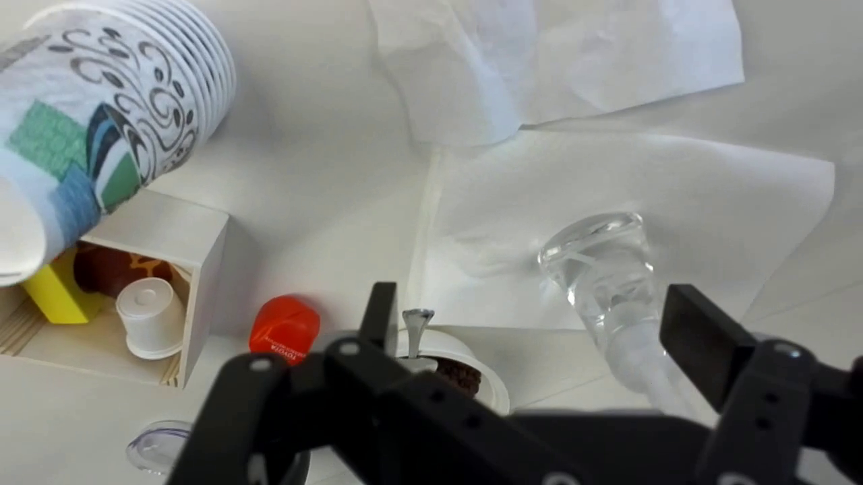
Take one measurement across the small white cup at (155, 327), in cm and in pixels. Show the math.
Real size ≈ 6.2 cm
Opposite edges: (141, 278), (164, 357)
Size in the image = √((164 - 141)² + (357 - 278)²) = 82 px
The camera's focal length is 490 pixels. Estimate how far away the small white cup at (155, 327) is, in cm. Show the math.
Depth = focal length · real size / size in the image = 490 · 6.2 / 82 = 37.0 cm
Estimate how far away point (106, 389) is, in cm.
46.2
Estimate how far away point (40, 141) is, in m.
0.17
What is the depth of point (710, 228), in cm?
38.1
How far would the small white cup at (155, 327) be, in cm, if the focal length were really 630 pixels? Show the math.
Depth = focal length · real size / size in the image = 630 · 6.2 / 82 = 47.6 cm
